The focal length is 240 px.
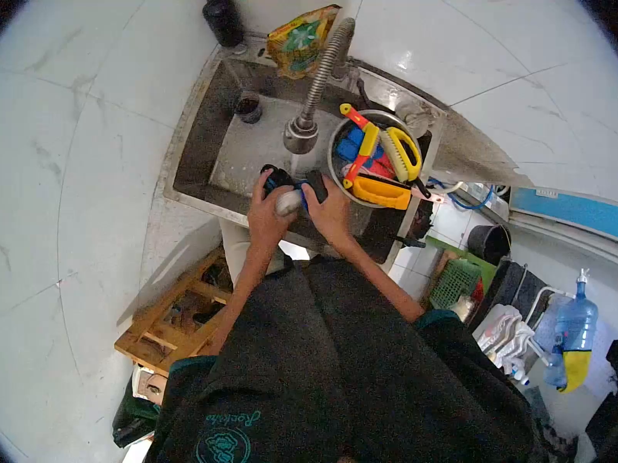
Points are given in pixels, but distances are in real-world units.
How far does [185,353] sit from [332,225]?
495mm

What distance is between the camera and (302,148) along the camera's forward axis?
1.065 feet

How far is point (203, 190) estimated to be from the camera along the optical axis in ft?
2.06

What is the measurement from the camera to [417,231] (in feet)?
4.14

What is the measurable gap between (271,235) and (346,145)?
246mm

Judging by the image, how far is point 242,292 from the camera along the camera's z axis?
411 millimetres

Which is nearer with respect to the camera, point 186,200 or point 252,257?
point 252,257

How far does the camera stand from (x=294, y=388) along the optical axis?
0.32 m

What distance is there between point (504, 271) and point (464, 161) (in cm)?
46.0

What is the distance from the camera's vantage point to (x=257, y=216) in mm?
441

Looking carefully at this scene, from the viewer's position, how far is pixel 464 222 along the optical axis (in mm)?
1281

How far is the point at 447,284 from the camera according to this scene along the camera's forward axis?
1140 millimetres

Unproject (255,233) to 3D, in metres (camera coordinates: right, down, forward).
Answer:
(-0.101, 0.004, 0.441)

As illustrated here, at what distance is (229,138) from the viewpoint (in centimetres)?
65.4

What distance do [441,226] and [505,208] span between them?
1.608 feet

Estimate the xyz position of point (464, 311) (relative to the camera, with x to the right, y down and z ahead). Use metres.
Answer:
(0.612, 0.306, 0.744)

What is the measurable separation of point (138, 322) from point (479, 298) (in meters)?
1.17

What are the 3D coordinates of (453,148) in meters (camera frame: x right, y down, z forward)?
(0.521, -0.303, 0.700)

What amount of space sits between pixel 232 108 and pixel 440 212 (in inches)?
49.57
